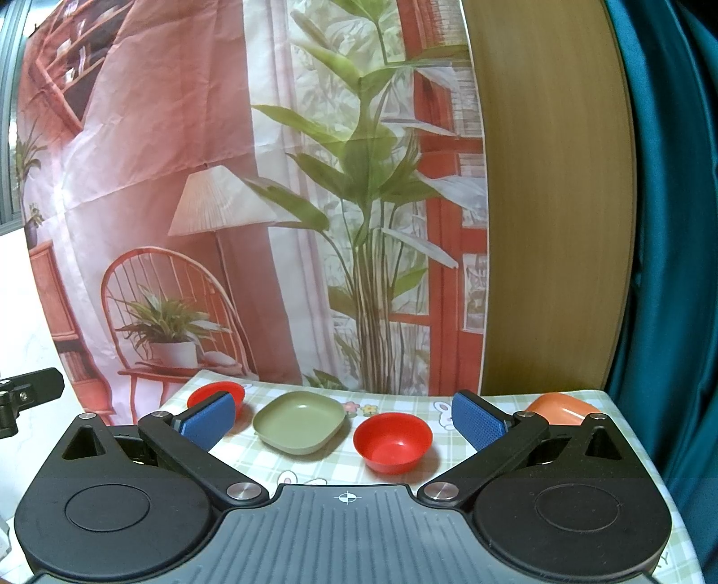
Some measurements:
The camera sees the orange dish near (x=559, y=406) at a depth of 49.7 centimeters.
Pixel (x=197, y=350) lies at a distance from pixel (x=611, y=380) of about 95.7 centimeters.
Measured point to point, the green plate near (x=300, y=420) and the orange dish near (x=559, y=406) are 47.1 centimeters apart.
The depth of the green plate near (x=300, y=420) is 57.4 centimeters.
